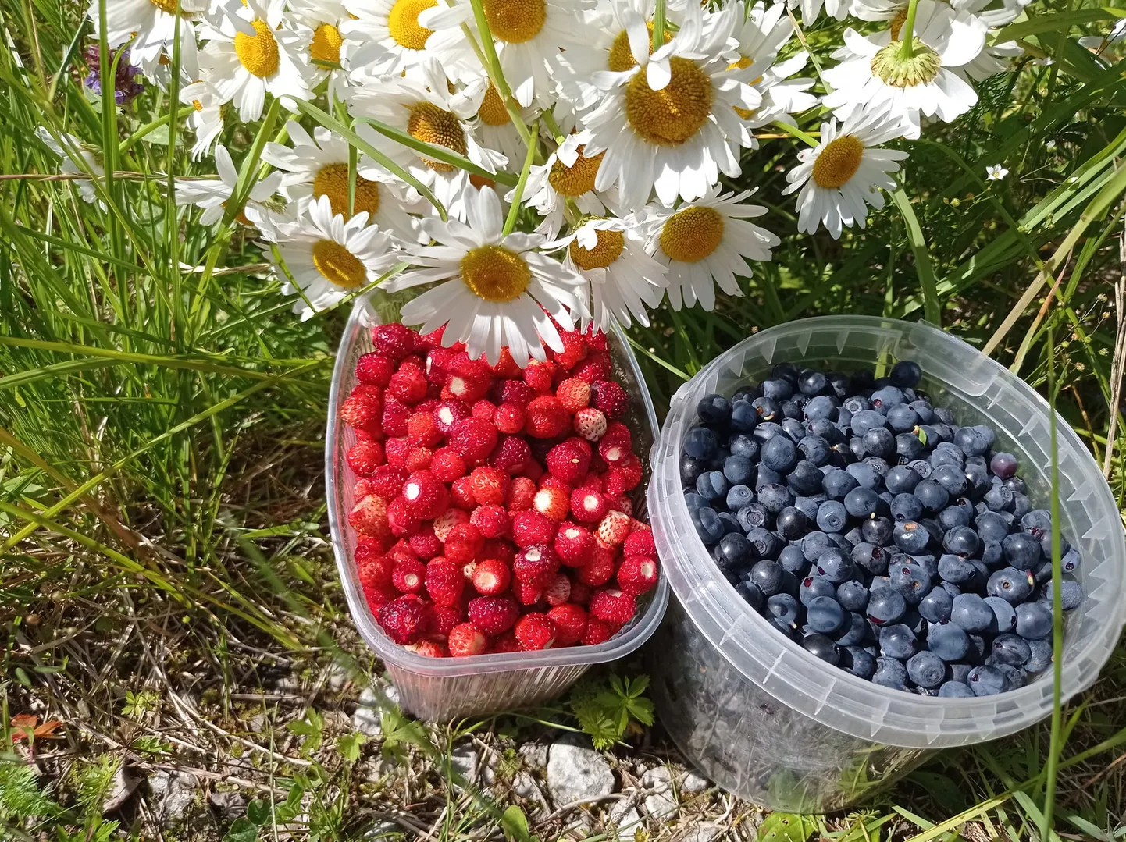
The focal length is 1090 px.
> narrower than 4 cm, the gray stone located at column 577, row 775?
Yes
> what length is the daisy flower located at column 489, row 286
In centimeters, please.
5.8
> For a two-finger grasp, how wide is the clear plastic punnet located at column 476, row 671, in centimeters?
11.5
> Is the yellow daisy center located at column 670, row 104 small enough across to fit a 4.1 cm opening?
Yes
